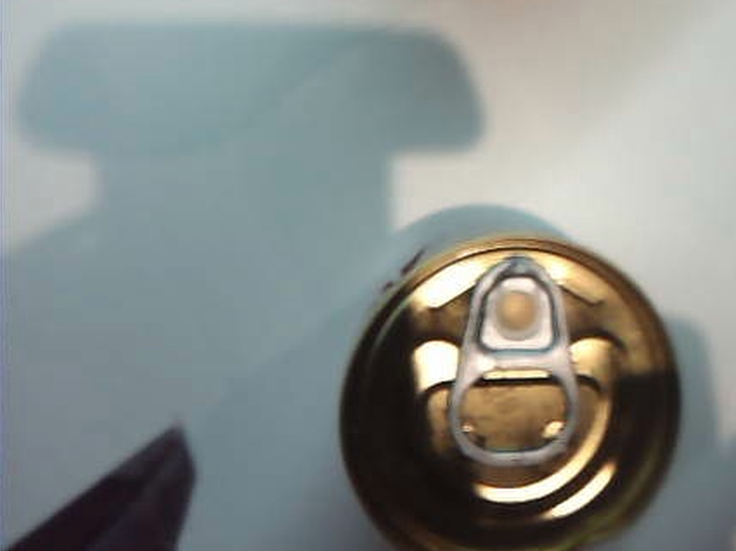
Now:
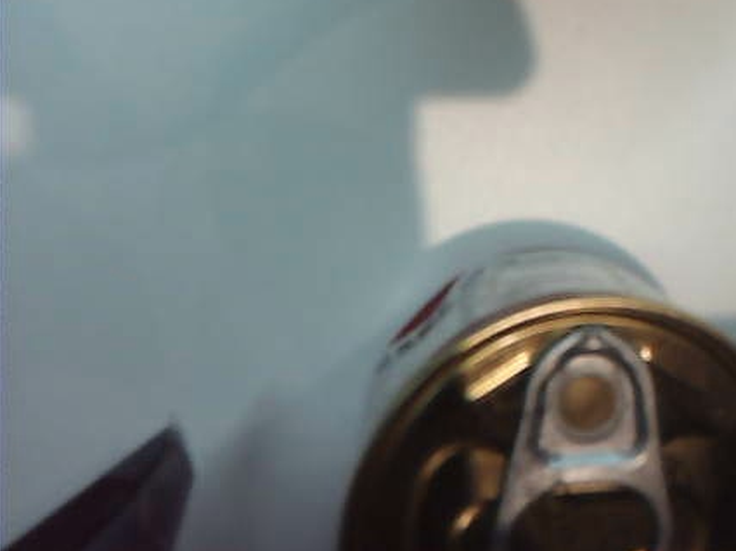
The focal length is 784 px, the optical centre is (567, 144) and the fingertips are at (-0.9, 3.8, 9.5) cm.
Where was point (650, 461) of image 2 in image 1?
[561, 353]
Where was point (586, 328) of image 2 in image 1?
[514, 258]
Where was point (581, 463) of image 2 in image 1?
[512, 354]
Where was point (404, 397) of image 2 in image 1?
[386, 306]
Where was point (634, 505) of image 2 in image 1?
[552, 386]
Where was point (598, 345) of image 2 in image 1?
[523, 270]
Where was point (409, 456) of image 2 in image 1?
[390, 349]
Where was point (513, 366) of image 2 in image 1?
[463, 285]
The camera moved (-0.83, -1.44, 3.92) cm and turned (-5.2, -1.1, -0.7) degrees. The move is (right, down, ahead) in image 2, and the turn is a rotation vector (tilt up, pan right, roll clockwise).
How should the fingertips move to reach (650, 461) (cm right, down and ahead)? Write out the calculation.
In image 1: (561, 353)
Lens distortion: small
With the camera's turn undone = (561, 353) rotated by (5.2, 1.1, 0.7) degrees = (574, 278)
Shift in y = 278 − 461 = -183 px
Pixels from centre = 278 − 144 = 134 px
Depth = (focal length × move down − pixels from centre × move ahead) ÷ shift = (784 × (-1.44) − 134 × 3.92) ÷ (-183) = (-1128.96 − 525.28) ÷ (-183) = -1654.24 ÷ (-183) = 9.0 cm
Right of the camera = (x − centre x) × depth ÷ focal length = (650 − 567) × 9.0 ÷ 784 = 1.0 cm
Down from the camera = (y − centre y) × depth ÷ focal length = (461 − 144) × 9.0 ÷ 784 = 3.6 cm
Offset = (right, down, depth) − fingertips = (1.0, 3.6, 9.0) − (-0.9, 3.8, 9.5) = (1.9, -0.2, -0.5) cm
Is that point where the fingertips would close? yes
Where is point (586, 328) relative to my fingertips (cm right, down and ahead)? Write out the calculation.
In image 1: (514, 258)
Lens distortion: small
With the camera's turn undone = (514, 258) rotated by (5.2, 1.1, 0.7) degrees = (529, 185)
Shift in y = 185 − 328 = -143 px
Pixels from centre = 185 − 144 = 41 px
Depth = (focal length × move down − pixels from centre × move ahead) ÷ shift = (784 × (-1.44) − 41 × 3.92) ÷ (-143) = (-1128.96 − 160.72) ÷ (-143) = -1289.68 ÷ (-143) = 9.0 cm
Right of the camera = (x − centre x) × depth ÷ focal length = (586 − 567) × 9.0 ÷ 784 = 0.2 cm
Down from the camera = (y − centre y) × depth ÷ focal length = (328 − 144) × 9.0 ÷ 784 = 2.1 cm
Offset = (right, down, depth) − fingertips = (0.2, 2.1, 9.0) − (-0.9, 3.8, 9.5) = (1.1, -1.7, -0.5) cm
Is that point where the fingertips would close? maybe
